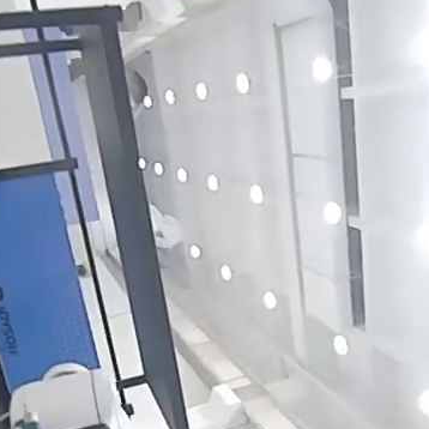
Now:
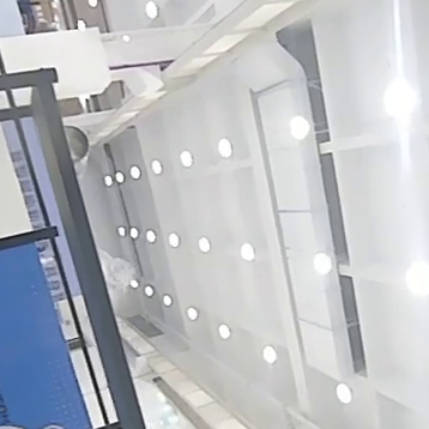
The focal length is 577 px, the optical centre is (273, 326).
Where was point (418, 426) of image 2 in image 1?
[411, 383]
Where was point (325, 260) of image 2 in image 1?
[335, 210]
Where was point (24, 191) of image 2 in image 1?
[45, 120]
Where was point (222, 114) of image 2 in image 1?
[242, 46]
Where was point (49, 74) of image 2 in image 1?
[107, 15]
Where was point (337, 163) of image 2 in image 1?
[357, 110]
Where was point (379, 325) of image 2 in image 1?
[384, 281]
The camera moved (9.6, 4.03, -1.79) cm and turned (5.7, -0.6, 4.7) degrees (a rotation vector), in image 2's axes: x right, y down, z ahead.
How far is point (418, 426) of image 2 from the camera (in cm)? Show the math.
Same point in image 1: (411, 383)
Lens distortion: small
With the camera's turn undone = (411, 383) rotated by (-5.7, 0.6, -4.7) degrees = (426, 430)
Disparity in x = 426 - 418 = 8 px, too small to triangulate
Depth by eye: about 587.4 cm
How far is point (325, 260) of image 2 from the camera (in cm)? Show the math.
Same point in image 1: (335, 210)
Lens distortion: small
With the camera's turn undone = (335, 210) rotated by (-5.7, 0.6, -4.7) degrees = (333, 264)
Disparity in x = 333 - 325 = 8 px, too small to triangulate
Depth by eye: about 614.8 cm
